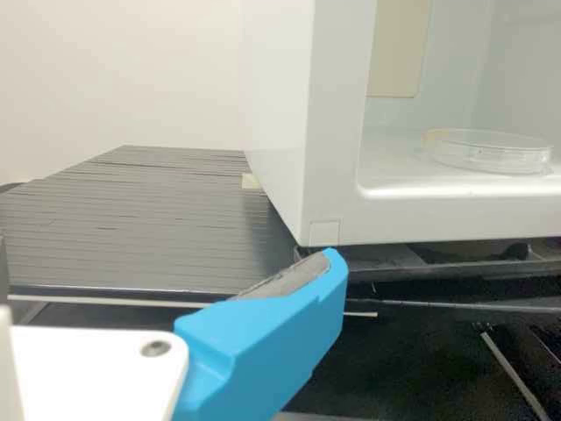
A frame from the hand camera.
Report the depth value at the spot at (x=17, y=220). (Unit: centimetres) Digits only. 38.7
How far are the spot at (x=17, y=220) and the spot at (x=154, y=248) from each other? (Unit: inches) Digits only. 6.4
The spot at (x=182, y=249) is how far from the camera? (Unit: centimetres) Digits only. 33.2
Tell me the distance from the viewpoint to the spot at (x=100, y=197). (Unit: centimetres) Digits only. 46.5
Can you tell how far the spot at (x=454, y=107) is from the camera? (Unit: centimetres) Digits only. 51.6
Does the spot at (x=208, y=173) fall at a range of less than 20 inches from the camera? no
